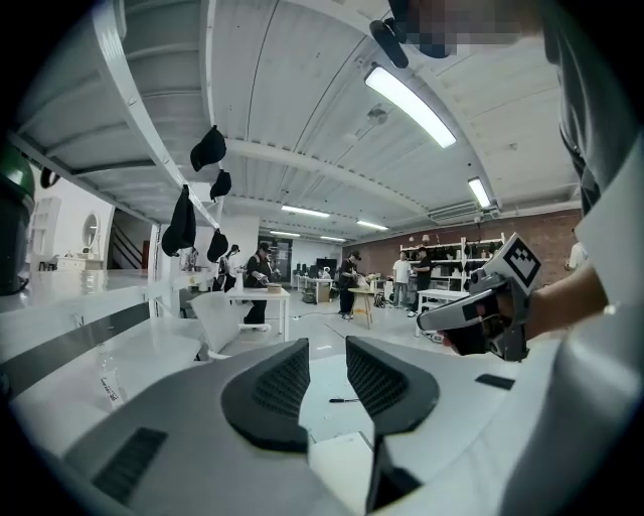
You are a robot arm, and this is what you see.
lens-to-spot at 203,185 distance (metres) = 3.00
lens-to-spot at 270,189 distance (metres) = 3.32
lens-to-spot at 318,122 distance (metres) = 1.52
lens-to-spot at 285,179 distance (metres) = 2.91
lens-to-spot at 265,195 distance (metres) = 3.56
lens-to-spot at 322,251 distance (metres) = 5.18
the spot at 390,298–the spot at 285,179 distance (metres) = 4.65
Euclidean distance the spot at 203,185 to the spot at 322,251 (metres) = 4.02
